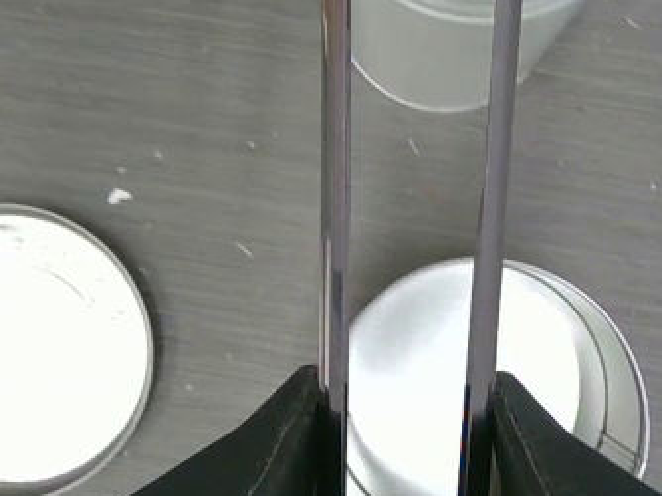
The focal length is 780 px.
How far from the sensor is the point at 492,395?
126mm

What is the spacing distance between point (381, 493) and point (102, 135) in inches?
8.55

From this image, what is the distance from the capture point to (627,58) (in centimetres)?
37.4

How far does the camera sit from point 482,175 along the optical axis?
1.233 feet

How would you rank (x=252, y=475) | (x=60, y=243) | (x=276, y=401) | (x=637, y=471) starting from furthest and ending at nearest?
(x=60, y=243)
(x=637, y=471)
(x=276, y=401)
(x=252, y=475)

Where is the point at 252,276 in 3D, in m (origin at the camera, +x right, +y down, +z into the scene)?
(-0.037, 0.014, 0.380)

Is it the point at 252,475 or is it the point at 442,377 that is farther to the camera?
the point at 442,377

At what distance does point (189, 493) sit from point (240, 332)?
0.29 metres

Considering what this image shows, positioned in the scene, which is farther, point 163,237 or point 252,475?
point 163,237

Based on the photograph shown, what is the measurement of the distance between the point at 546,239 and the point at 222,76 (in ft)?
0.57

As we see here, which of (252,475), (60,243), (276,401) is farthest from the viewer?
(60,243)

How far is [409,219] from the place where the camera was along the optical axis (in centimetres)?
37.7

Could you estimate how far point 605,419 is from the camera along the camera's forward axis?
1.181 feet

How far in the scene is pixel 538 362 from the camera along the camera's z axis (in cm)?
36.9

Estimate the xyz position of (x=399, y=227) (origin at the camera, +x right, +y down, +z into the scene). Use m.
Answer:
(0.034, -0.010, 0.377)

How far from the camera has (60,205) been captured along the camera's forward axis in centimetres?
38.7

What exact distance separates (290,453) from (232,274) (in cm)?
27.8

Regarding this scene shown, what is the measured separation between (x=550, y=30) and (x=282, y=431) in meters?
0.23

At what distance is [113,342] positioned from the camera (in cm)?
38.0

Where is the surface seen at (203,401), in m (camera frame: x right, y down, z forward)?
(-0.061, 0.074, 0.379)

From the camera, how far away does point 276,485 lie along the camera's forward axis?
0.10 meters

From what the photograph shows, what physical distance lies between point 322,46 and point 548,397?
0.20m
